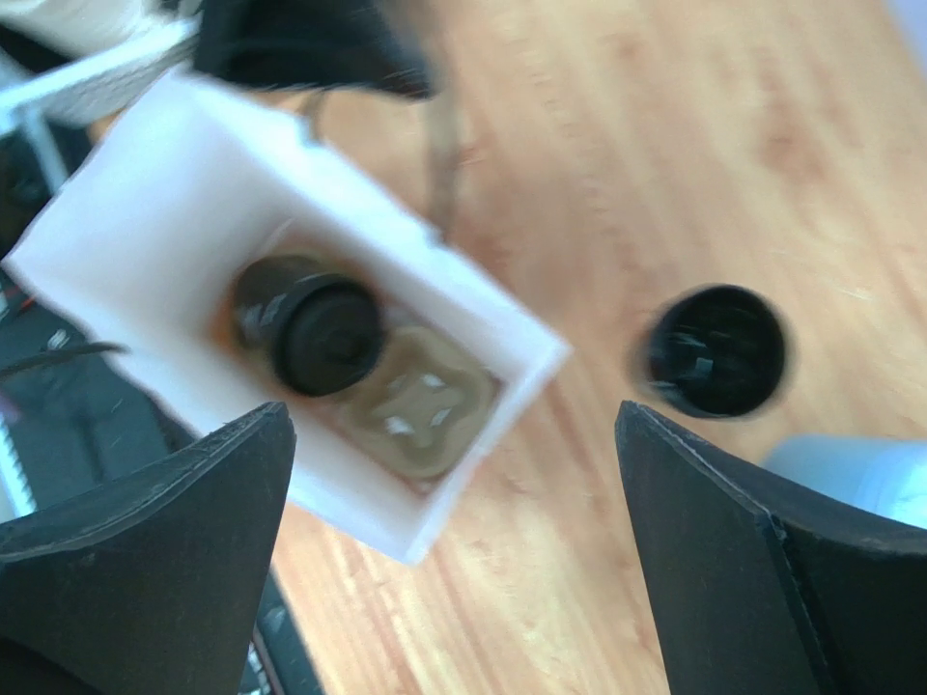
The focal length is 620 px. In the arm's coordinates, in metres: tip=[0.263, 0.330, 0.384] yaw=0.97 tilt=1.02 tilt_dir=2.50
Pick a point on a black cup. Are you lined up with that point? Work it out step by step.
Black cup: pixel (306, 315)
Where the gripper would land, going straight down: (434, 427)
Error right in the image ≈ -0.084 m
Error up in the image ≈ 0.072 m
Image right, in the arm's axes = (cos(yaw), sin(yaw)) = (cos(0.97), sin(0.97)) = (0.565, 0.825)
Image up, in the arm's axes = (-sin(yaw), cos(yaw)) = (-0.825, 0.565)
Move = error right × image right + error up × image up = -0.084 × (0.565, 0.825) + 0.072 × (-0.825, 0.565) = (-0.107, -0.029) m
Target = tip + move = (0.263, 0.330) + (-0.107, -0.029) = (0.156, 0.301) m
Length of the move = √((-0.107)² + (-0.029)²) = 0.111 m
Lined up (within 0.02 m)? 0.111 ≥ 0.02, so no
